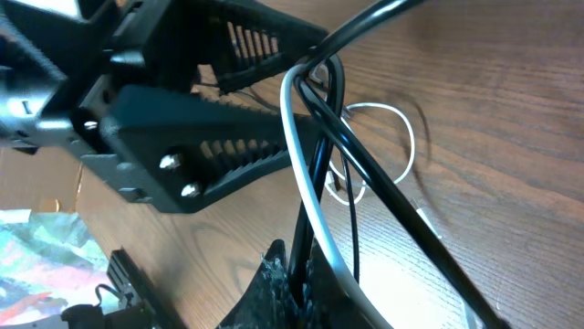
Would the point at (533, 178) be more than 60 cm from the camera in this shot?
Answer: No
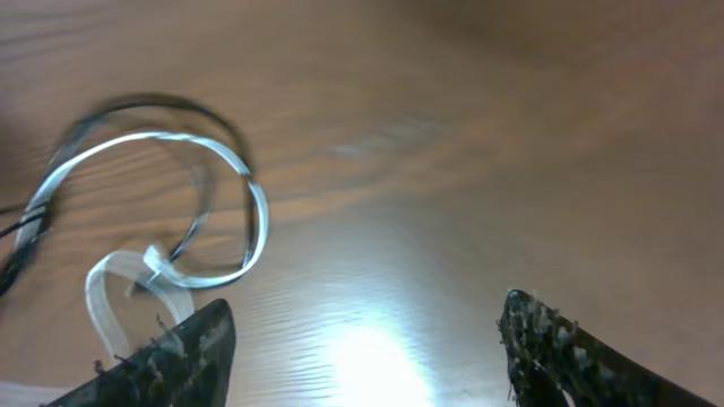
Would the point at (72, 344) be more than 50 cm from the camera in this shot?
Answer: No
